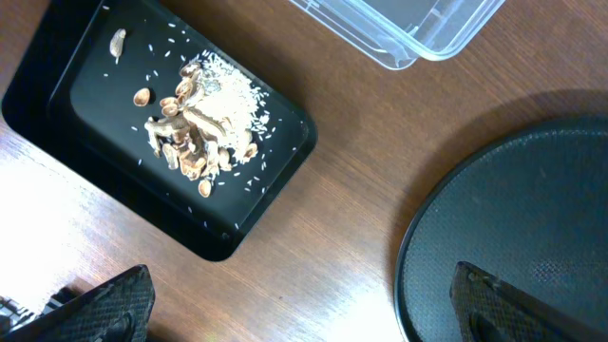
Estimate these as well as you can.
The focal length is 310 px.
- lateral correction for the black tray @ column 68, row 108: left
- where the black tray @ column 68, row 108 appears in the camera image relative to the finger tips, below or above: above
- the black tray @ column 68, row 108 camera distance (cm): 33.5
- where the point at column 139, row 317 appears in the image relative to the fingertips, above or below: below
